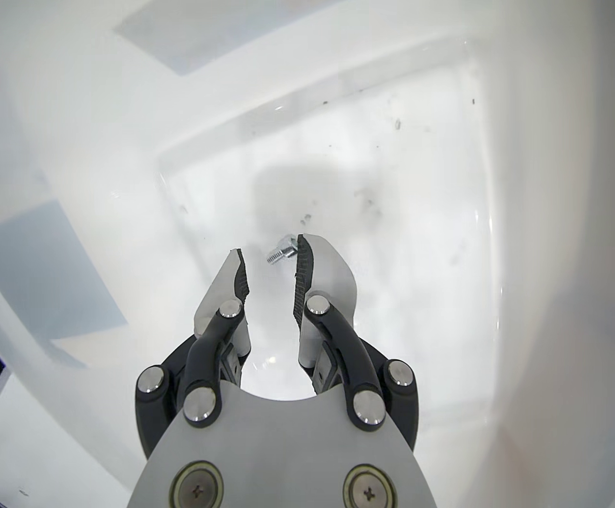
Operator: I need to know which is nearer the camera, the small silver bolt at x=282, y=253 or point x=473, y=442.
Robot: small silver bolt at x=282, y=253
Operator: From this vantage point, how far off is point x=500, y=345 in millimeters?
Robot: 166
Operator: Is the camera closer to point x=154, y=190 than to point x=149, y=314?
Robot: yes
